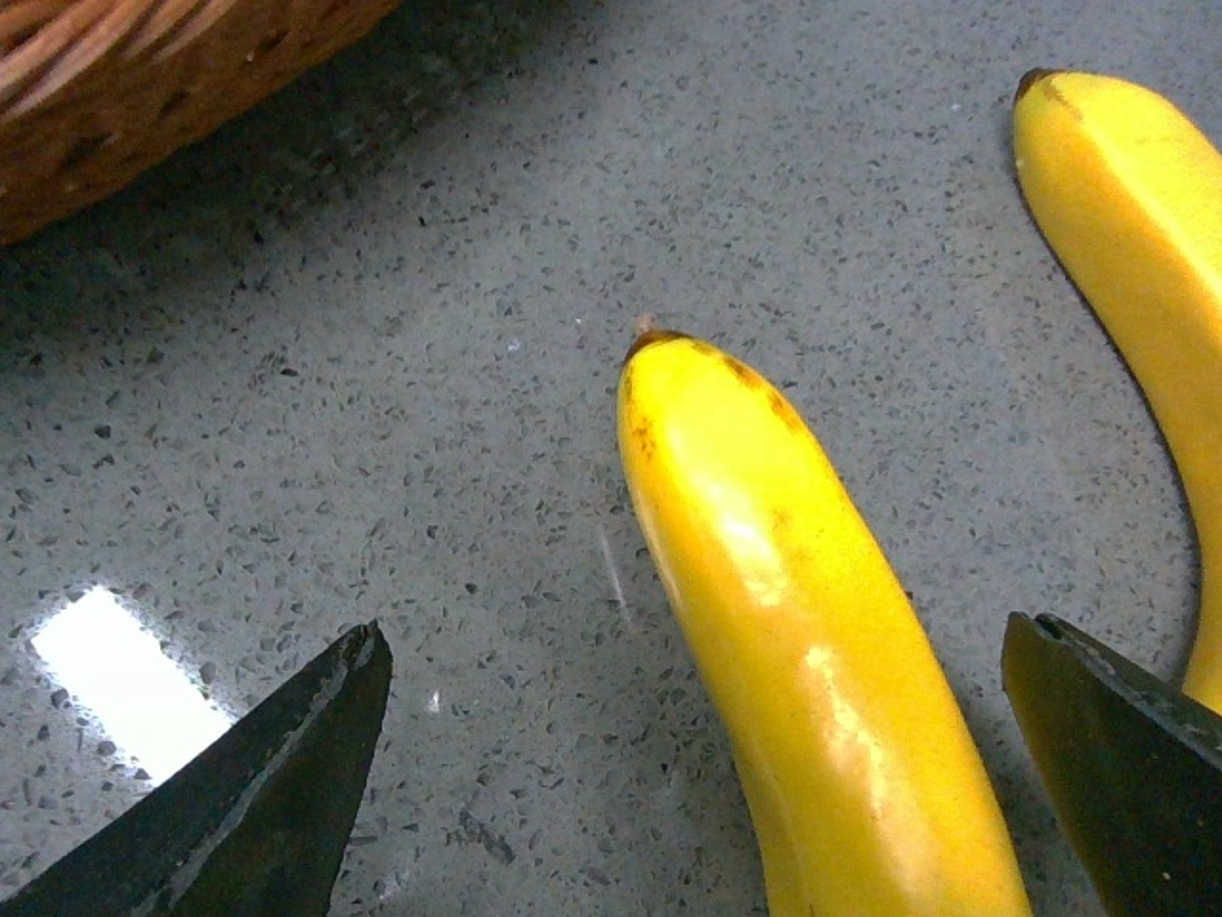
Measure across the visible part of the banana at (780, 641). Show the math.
Actual span ≈ 3.7 cm
Edge pixels: (698, 669), (908, 599)
Span in pixels = √((908 − 698)² + (669 − 599)²) = 221 px
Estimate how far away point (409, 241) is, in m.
0.169
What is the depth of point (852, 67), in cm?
21.6
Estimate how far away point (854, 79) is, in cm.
21.4
